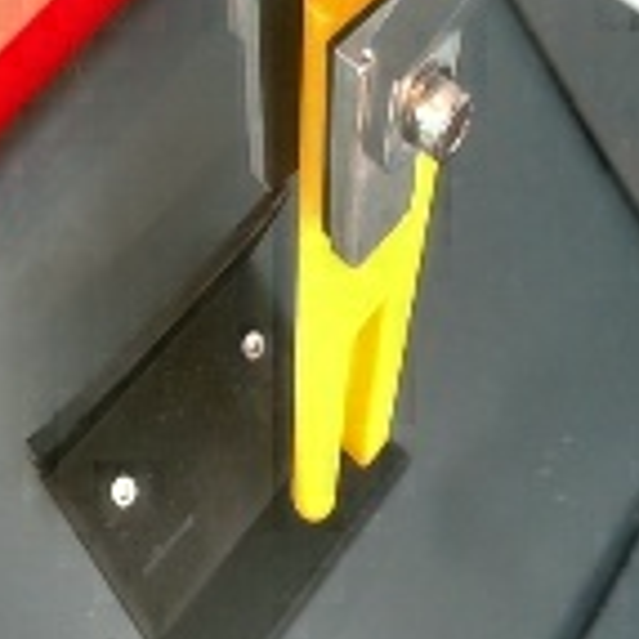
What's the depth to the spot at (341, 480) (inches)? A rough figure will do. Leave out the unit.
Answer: 12
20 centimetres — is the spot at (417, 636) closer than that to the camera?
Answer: no
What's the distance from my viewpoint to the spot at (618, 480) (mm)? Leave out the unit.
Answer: 391
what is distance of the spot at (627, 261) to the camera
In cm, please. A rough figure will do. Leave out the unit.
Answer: 42
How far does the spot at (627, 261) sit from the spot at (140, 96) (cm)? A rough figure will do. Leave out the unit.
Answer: 29
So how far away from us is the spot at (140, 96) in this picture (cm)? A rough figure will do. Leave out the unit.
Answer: 34
